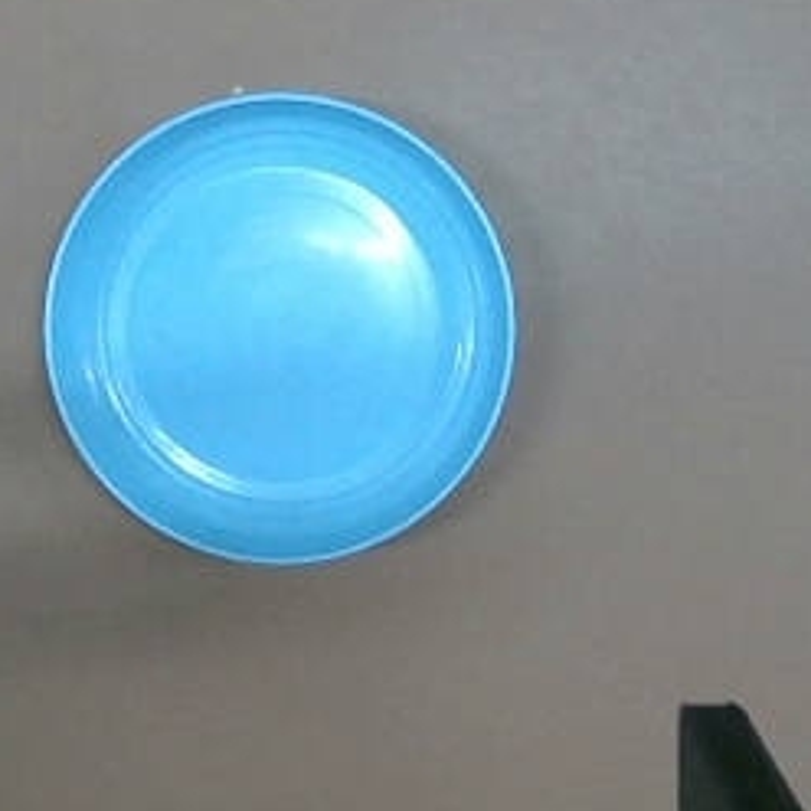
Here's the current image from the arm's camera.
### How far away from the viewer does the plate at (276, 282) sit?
Looks like 54.6 cm.

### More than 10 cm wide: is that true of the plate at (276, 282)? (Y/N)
Y

